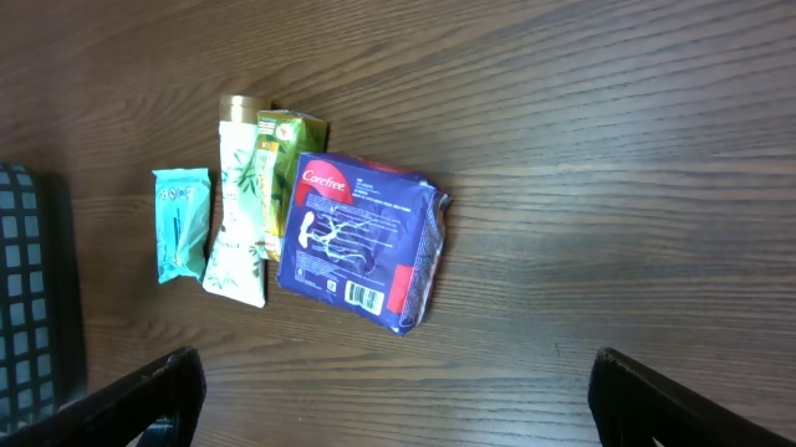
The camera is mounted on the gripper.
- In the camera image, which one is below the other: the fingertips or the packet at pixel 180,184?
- The fingertips
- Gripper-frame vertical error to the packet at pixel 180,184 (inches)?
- Down by 3.0 in
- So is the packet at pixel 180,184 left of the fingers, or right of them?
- Left
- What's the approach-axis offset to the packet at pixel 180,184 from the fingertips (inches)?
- About 13.6 in
